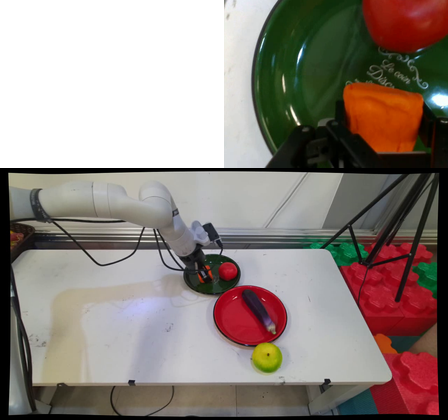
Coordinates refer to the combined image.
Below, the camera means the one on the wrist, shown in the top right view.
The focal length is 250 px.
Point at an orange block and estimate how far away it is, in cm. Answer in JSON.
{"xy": [383, 120], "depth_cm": 15.3}
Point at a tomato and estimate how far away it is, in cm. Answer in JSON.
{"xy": [412, 6], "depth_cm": 16.8}
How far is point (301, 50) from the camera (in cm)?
24.3
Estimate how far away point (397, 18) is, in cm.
17.3
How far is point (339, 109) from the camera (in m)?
0.16
